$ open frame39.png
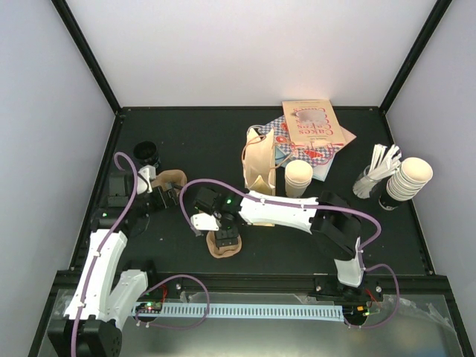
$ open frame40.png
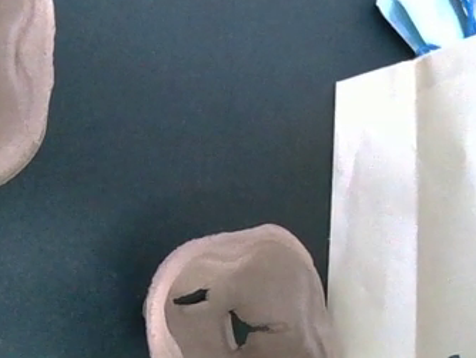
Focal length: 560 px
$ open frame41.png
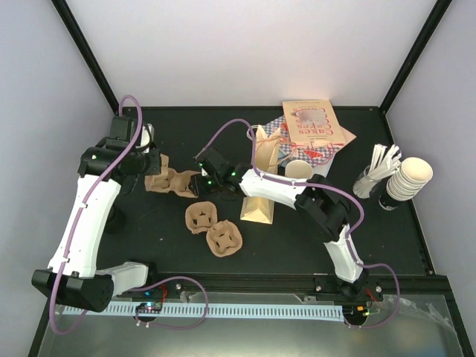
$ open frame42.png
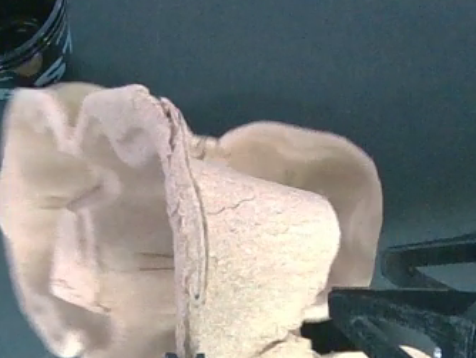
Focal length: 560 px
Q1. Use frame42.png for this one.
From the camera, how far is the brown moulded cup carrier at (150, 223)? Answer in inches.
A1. 5.5

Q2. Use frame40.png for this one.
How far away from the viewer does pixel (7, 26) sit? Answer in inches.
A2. 7.9

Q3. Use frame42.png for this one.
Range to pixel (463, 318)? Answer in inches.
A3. 7.4

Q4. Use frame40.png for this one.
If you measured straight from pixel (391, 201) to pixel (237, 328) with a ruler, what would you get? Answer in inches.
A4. 4.7

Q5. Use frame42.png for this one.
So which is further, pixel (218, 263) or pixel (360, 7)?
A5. pixel (360, 7)

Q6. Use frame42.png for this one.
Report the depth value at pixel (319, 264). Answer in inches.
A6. 4.9

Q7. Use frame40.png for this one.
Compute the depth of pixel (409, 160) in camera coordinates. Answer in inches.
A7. 13.5

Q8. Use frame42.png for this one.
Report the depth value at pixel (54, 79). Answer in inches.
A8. 13.2

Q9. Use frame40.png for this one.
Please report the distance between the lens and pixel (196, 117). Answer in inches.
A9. 12.3

